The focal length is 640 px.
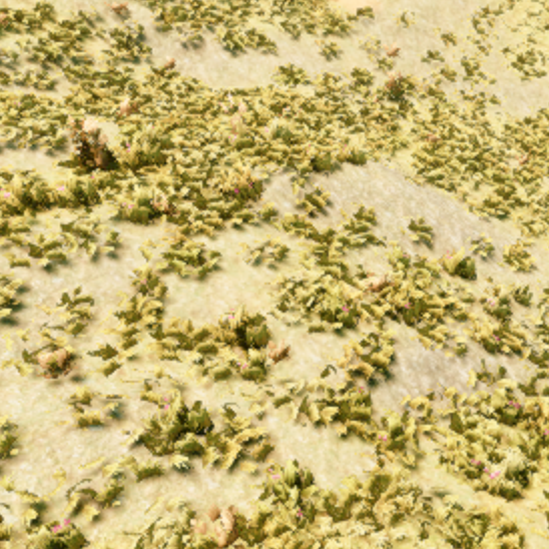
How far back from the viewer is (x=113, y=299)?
960 centimetres

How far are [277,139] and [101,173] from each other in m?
3.57

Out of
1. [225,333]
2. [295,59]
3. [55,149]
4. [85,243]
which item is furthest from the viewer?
[295,59]

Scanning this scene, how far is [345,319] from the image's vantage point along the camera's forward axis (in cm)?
950

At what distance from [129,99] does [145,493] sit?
10.1m

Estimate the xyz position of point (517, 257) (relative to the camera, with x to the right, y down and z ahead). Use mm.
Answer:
(5116, -400, 13161)

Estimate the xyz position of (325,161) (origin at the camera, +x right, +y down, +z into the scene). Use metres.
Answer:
(1.04, -2.03, 12.70)

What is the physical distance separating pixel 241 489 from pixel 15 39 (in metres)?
13.1

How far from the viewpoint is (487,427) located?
8551 mm

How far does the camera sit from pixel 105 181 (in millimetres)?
11469

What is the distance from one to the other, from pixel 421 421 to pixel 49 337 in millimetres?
4921

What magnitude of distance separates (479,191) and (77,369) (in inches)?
407

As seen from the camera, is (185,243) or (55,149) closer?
(185,243)

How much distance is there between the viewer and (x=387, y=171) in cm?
1379

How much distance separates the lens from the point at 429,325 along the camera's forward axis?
10027mm

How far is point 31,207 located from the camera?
34.6 ft

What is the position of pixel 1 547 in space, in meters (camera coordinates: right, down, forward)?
(-2.58, 2.64, 6.39)

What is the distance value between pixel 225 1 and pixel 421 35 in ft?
18.5

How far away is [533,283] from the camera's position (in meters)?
12.7

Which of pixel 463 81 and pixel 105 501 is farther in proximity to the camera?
pixel 463 81

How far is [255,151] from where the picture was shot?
12848mm

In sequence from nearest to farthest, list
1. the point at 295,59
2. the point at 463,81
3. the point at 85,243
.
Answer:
the point at 85,243 → the point at 295,59 → the point at 463,81
